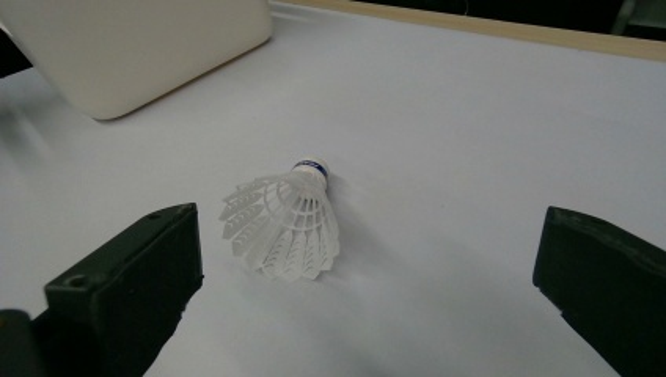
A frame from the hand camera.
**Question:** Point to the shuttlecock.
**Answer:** (288, 226)

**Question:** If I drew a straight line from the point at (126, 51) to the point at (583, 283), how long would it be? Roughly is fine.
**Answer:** 38 cm

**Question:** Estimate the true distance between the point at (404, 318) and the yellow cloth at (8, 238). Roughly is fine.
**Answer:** I can't find the yellow cloth in this picture.

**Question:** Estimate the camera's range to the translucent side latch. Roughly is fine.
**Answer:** I can't see the translucent side latch here.

